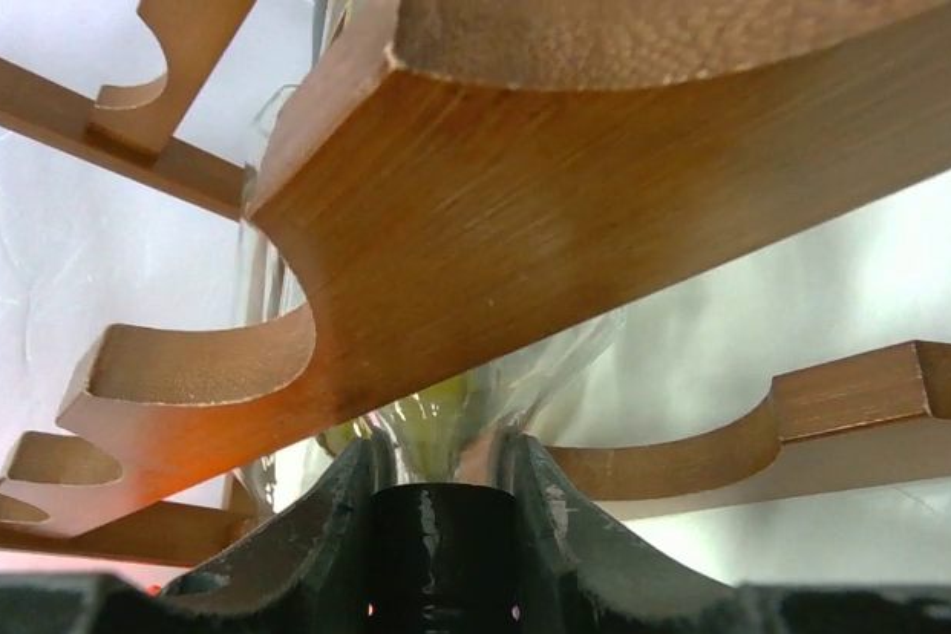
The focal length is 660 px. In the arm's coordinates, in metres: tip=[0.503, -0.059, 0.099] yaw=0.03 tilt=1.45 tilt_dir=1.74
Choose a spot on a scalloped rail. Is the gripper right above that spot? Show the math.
Scalloped rail: pixel (539, 153)
Spot straight below the gripper: (444, 452)
Error right in the picture ≈ 0.081 m
Error up in the picture ≈ -0.014 m (measured in the arm's xy plane; from this camera angle, the point appears above the landing spot)
Picture right, in the arm's axes = (cos(yaw), sin(yaw)) = (cos(0.03), sin(0.03)) = (1.000, 0.030)
Picture up, in the arm's axes = (-sin(yaw), cos(yaw)) = (-0.030, 1.000)
Move = error right × picture right + error up × picture up = 0.081 × (1.000, 0.030) + (-0.014) × (-0.030, 1.000) = (0.081, -0.012) m
Target = tip + move = (0.503, -0.059) + (0.081, -0.012) = (0.584, -0.071) m
Length of the move = √(0.081² + (-0.012)²) = 0.082 m
Lined up (within 0.02 m)? 0.082 ≥ 0.02, so no
